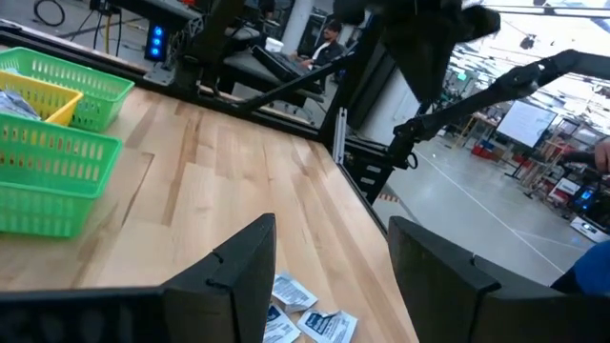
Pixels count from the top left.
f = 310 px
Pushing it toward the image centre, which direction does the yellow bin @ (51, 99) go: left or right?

right

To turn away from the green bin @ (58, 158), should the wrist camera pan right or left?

right

